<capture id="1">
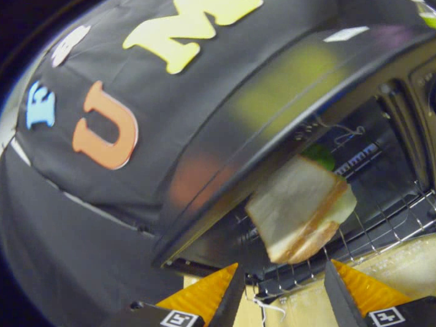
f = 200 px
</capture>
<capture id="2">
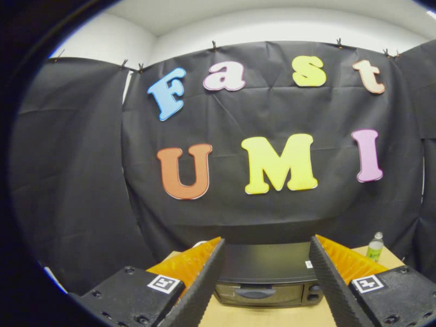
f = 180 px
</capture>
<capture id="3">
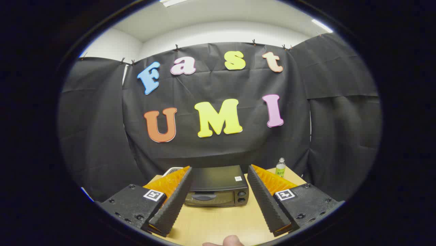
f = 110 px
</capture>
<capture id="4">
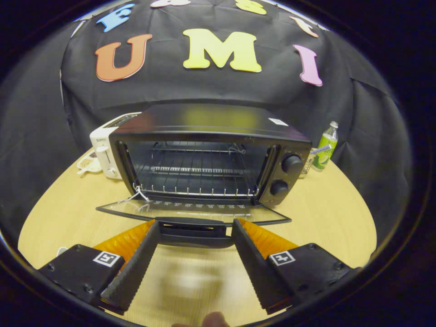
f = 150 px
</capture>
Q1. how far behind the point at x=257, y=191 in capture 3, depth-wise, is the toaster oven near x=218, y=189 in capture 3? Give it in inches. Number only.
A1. 12

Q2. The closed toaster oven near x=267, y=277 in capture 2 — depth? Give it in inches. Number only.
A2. 14

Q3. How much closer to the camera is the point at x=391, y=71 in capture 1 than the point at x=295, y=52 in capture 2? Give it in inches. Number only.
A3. 29

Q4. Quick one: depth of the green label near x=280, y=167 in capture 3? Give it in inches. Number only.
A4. 21

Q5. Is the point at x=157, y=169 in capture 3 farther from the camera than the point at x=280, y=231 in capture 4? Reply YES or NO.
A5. YES

